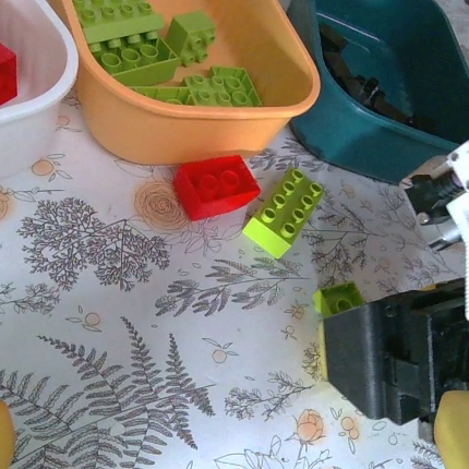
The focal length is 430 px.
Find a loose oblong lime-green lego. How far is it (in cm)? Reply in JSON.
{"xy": [285, 213], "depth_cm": 28.6}
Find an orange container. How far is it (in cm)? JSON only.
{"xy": [180, 124], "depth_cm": 24.5}
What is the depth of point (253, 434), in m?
0.229
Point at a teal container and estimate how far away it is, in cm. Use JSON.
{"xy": [375, 143], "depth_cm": 31.8}
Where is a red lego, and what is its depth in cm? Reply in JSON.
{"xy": [217, 185], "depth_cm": 27.4}
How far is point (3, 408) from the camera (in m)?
0.093
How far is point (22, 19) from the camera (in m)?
0.247
